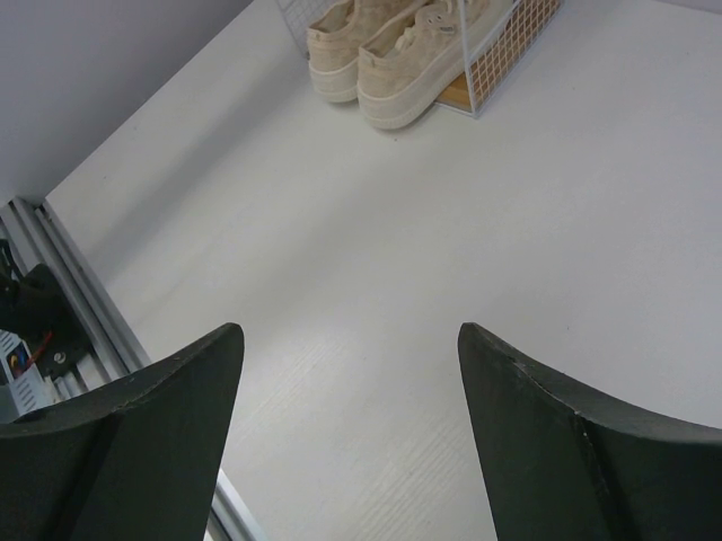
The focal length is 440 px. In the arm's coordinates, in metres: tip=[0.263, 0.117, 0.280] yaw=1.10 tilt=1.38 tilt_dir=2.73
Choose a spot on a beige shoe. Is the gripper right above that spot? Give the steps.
Beige shoe: at (412, 59)
Where the gripper would land: (446, 441)
Offset right in the picture ≈ 0.008 m (measured parallel to the ground, though from here the point appears left of the landing spot)
Offset up in the picture ≈ 0.385 m
Picture right, in the arm's axes = (cos(yaw), sin(yaw)) = (cos(1.10), sin(1.10)) = (0.454, 0.891)
Picture up, in the arm's axes = (-sin(yaw), cos(yaw)) = (-0.891, 0.454)
Move = offset right × picture right + offset up × picture up = 0.008 × (0.454, 0.891) + 0.385 × (-0.891, 0.454) = (-0.339, 0.182) m
Target = tip + move = (0.263, 0.117) + (-0.339, 0.182) = (-0.076, 0.299) m
Length of the move = √((-0.339)² + 0.182²) = 0.385 m
Lined up (within 0.02 m)? 0.385 ≥ 0.02, so no
